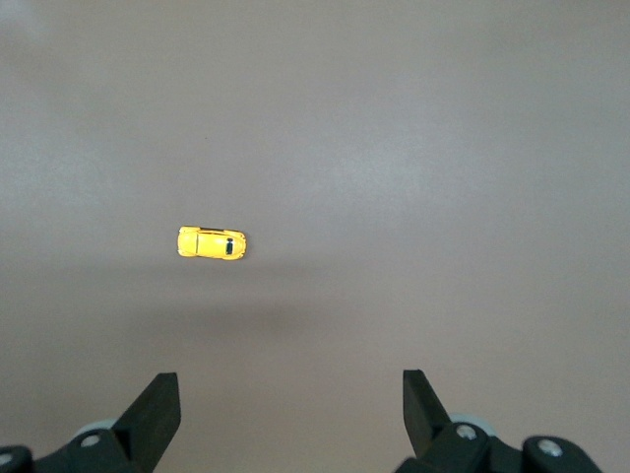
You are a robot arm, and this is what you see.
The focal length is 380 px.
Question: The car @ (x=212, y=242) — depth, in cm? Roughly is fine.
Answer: I'd say 58 cm.

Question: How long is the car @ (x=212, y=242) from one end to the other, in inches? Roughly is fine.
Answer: 4 in or so.

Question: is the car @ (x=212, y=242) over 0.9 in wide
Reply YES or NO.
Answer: YES

